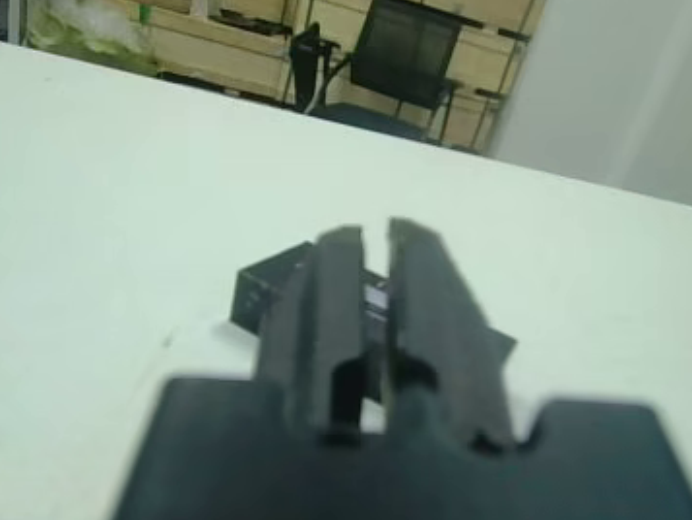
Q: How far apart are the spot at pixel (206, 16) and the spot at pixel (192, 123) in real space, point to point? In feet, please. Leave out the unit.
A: 7.2
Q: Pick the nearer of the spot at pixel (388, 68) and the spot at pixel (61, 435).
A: spot at pixel (61, 435)
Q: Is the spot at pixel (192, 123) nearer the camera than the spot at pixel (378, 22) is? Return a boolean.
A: true
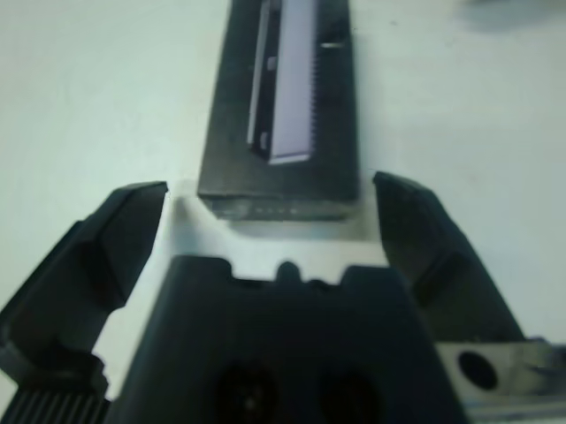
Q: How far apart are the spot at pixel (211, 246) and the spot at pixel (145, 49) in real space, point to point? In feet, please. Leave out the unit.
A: 0.5
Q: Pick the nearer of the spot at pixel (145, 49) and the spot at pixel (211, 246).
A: spot at pixel (211, 246)
